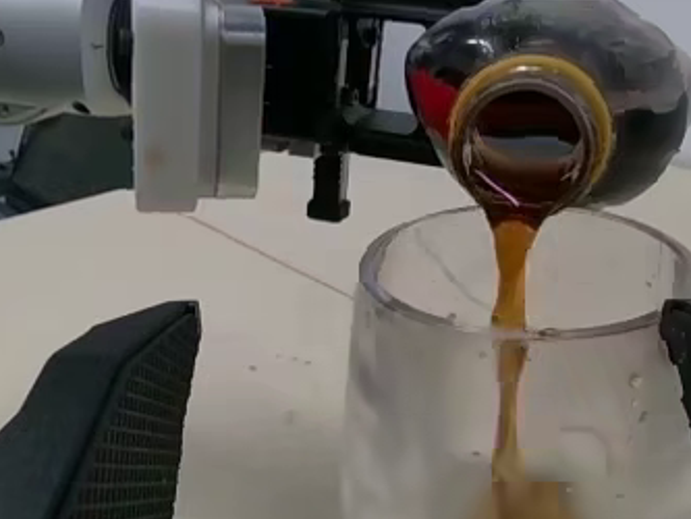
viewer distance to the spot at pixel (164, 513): 9 cm
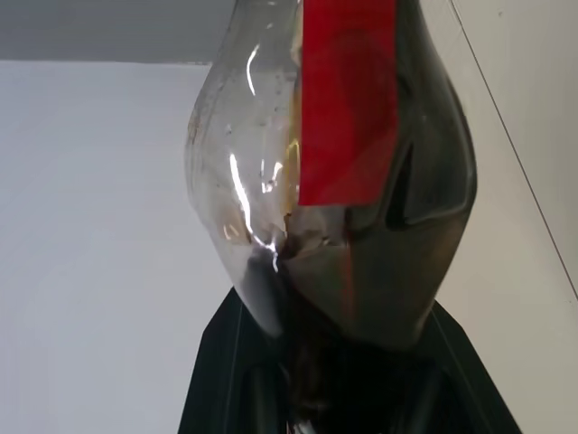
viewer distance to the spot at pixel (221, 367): 6 cm
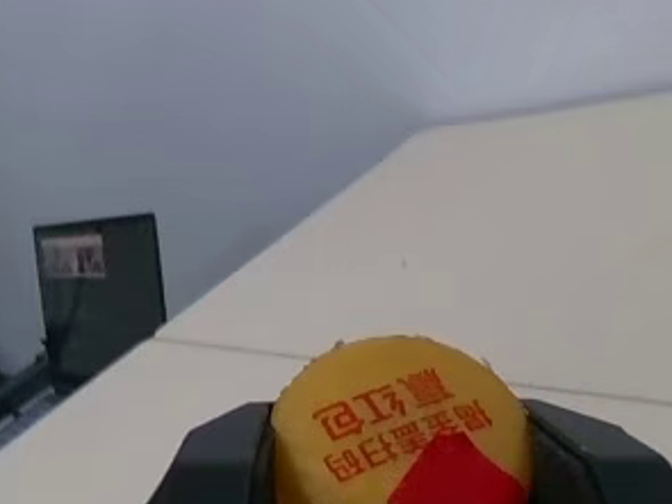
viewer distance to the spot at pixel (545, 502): 9 cm
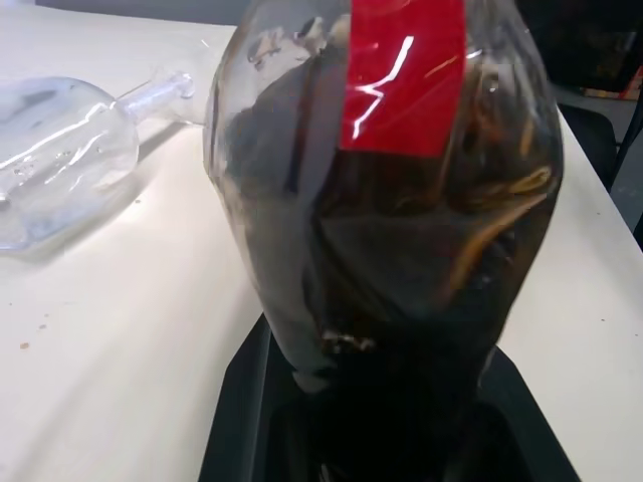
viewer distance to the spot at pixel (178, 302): 19 cm
